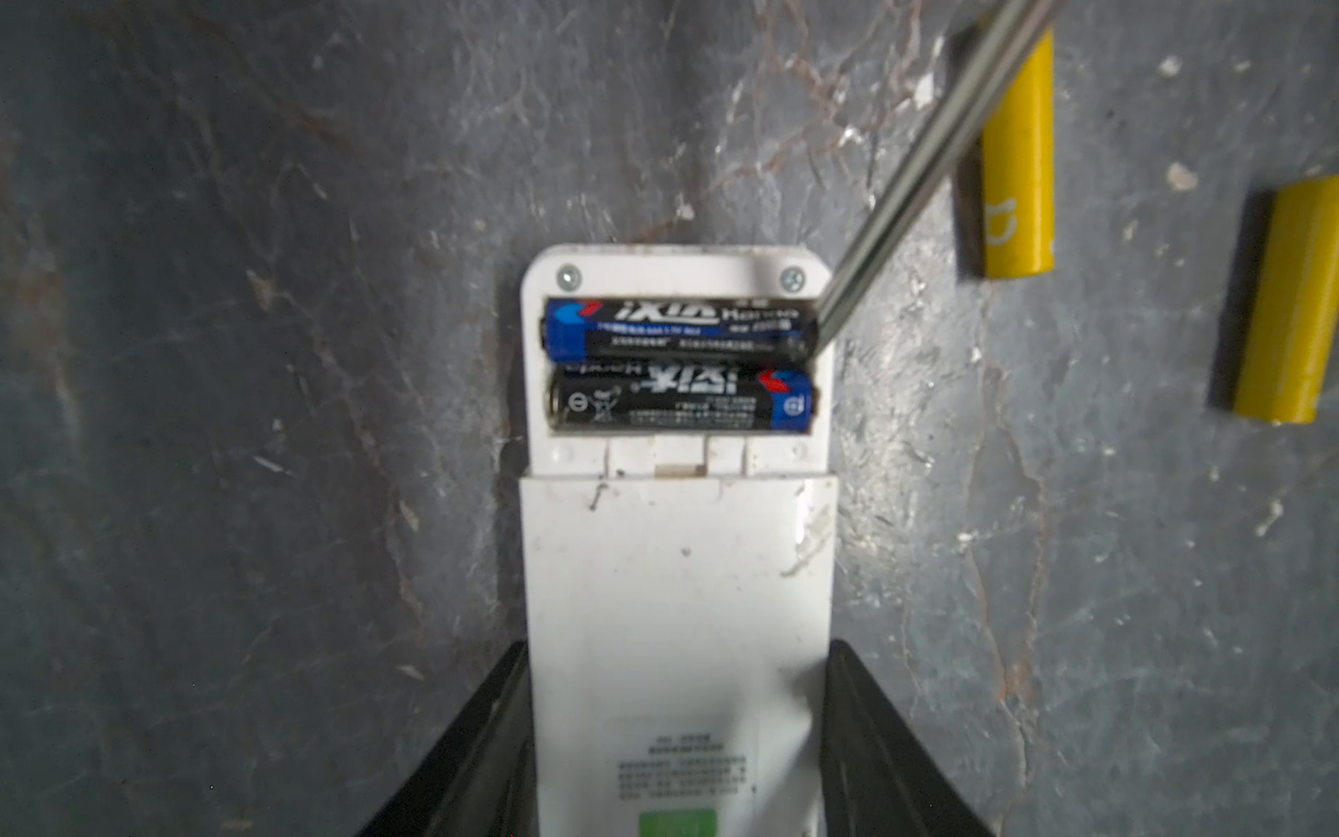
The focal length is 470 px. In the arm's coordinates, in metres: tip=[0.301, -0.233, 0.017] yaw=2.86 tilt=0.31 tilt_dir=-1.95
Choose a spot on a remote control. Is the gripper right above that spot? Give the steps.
Remote control: at (674, 579)
Spot straight below the gripper: (674, 675)
Offset right in the image ≈ 0.000 m
Offset up in the image ≈ 0.025 m
Image right, in the arm's axes = (cos(yaw), sin(yaw)) = (cos(2.86), sin(2.86)) = (-0.961, 0.278)
Image up, in the arm's axes = (-sin(yaw), cos(yaw)) = (-0.278, -0.961)
Move = offset right * image right + offset up * image up = 0.000 * (-0.961, 0.278) + 0.025 * (-0.278, -0.961) = (-0.007, -0.024) m
Target = tip + move = (0.301, -0.233) + (-0.007, -0.024) = (0.294, -0.257) m
Length of the move = sqrt((-0.007)^2 + (-0.024)^2) = 0.025 m
Lined up (within 0.02 m)? 0.025 >= 0.02, so no
